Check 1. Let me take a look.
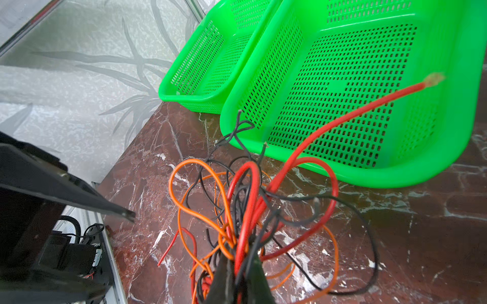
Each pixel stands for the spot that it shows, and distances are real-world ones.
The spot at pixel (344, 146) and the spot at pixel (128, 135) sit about 72 centimetres from each other.
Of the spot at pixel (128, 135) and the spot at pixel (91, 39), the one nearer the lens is the spot at pixel (91, 39).
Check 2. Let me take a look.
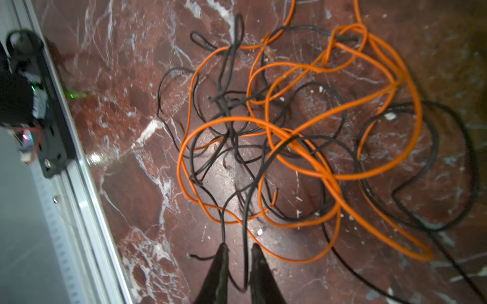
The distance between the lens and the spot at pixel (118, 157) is 20 centimetres.
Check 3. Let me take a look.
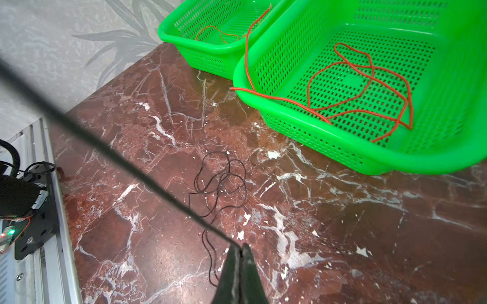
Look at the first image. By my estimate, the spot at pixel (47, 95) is 50 centimetres from the camera.
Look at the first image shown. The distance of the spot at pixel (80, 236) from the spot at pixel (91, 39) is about 53 centimetres.
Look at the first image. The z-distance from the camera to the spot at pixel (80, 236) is 46 centimetres.
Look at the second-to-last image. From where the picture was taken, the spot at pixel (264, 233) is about 14 centimetres away.
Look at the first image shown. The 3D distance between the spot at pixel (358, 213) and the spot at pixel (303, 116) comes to 17 centimetres.
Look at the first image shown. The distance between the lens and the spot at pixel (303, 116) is 31 centimetres.
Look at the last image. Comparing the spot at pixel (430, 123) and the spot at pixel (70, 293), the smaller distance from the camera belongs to the spot at pixel (430, 123).
